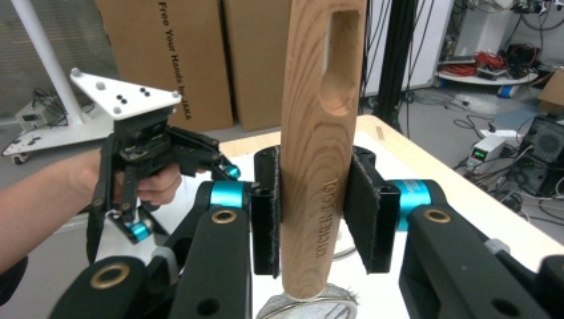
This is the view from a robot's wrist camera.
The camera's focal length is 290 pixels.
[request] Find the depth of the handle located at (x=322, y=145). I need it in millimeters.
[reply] Maybe 87 millimeters.
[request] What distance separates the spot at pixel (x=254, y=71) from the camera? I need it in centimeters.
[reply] About 179.4 centimeters from the camera.
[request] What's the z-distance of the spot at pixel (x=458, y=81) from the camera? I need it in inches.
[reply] Somewhere near 104.5 inches.
